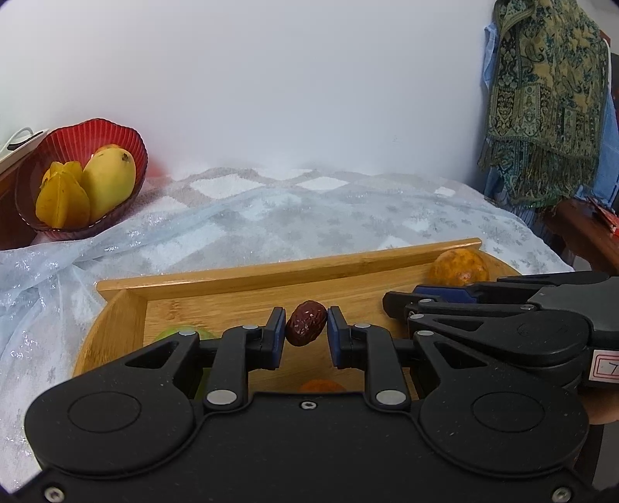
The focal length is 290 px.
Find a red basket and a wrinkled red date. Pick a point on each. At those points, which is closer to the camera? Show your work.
Red basket: pixel (76, 142), depth ≈ 32.7 cm
Wrinkled red date: pixel (306, 324), depth ≈ 13.6 cm
Depths: 13.6 < 32.7
Closer: wrinkled red date
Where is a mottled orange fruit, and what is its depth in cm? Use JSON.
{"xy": [456, 267], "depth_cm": 20.1}
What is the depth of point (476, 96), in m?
0.517
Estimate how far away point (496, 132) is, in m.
0.504
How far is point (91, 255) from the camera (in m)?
0.228
